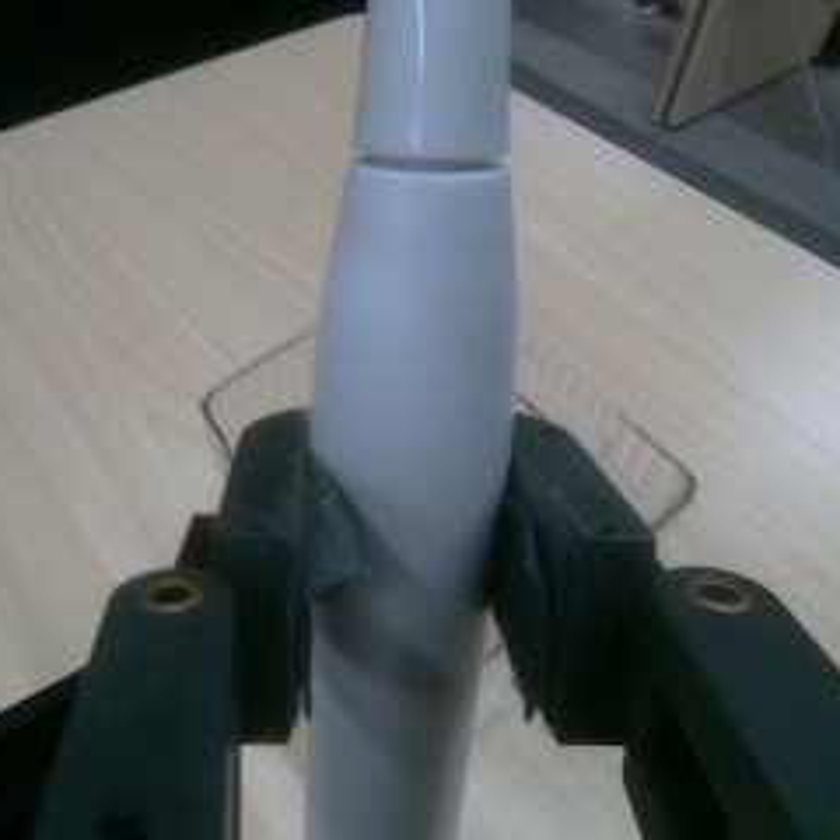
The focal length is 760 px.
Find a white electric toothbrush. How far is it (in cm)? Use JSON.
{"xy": [414, 362], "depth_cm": 8.3}
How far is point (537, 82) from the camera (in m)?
1.670
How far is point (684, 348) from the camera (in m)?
0.378
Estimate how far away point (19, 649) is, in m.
0.287
